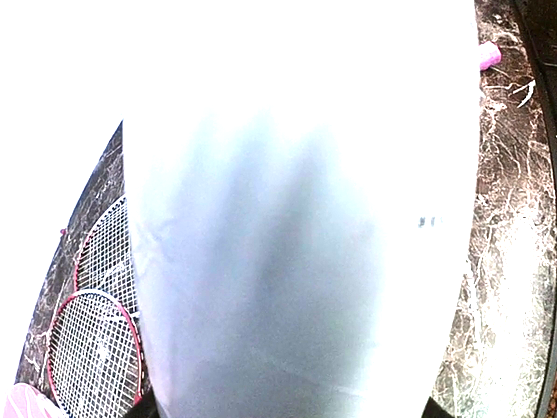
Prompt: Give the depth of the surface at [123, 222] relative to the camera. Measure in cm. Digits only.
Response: 43.2

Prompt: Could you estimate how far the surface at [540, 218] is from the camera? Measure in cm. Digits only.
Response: 22.0

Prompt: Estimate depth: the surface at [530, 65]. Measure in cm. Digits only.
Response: 28.3

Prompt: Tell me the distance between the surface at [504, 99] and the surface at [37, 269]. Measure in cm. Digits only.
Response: 77.5

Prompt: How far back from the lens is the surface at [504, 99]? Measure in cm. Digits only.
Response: 28.2

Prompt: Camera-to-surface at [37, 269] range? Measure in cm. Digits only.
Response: 47.9

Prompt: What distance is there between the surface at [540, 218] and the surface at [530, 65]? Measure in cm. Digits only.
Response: 21.1

